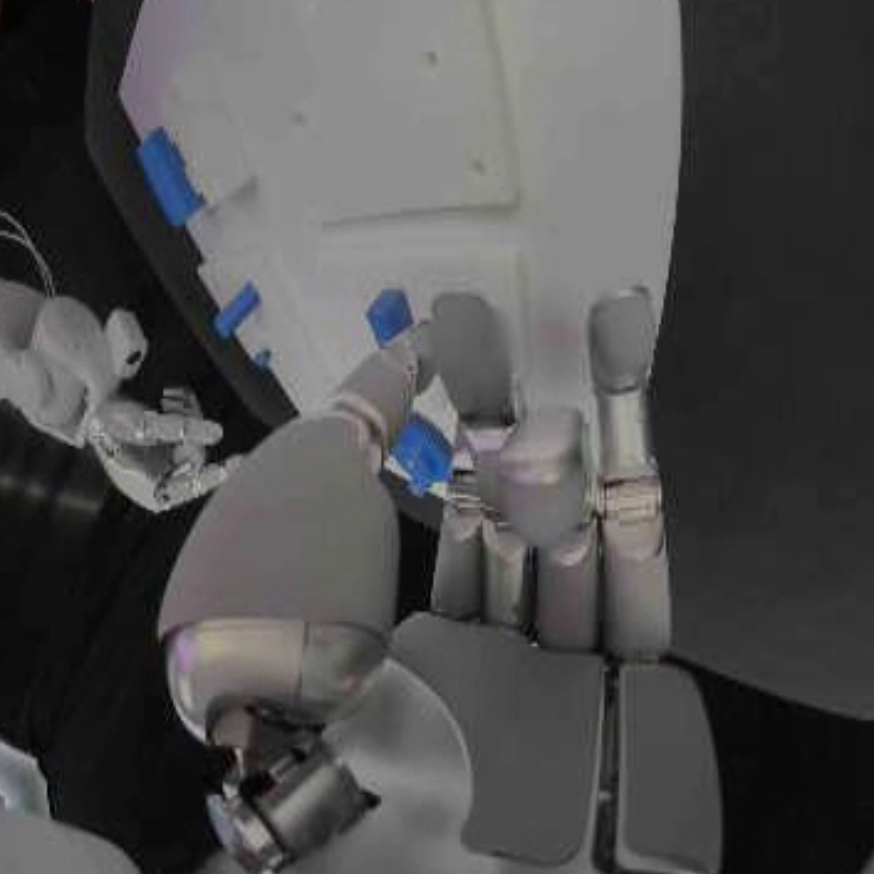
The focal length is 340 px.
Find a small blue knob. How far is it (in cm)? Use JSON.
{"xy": [422, 449], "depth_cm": 24.0}
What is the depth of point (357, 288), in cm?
17.9
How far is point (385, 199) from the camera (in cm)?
12.9
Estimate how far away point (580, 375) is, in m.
0.14
